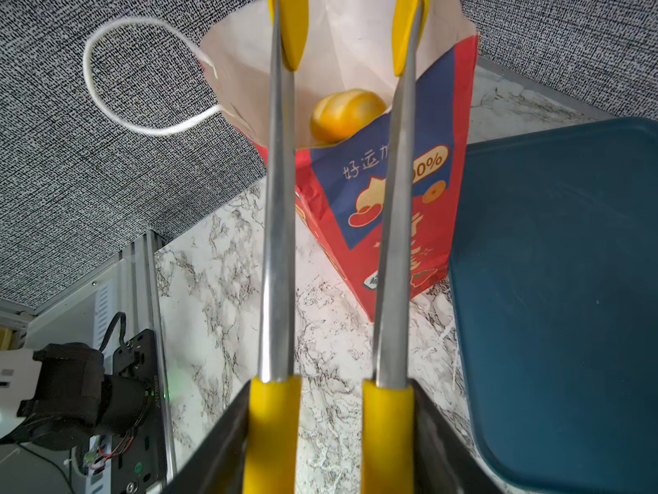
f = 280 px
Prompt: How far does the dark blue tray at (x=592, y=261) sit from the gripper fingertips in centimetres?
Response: 34.8cm.

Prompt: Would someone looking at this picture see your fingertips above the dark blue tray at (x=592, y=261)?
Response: No.

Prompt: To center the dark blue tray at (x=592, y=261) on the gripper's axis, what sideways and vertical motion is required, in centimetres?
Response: Right: 28.0cm, down: 6.5cm.

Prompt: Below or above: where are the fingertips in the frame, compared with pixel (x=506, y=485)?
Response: Above.

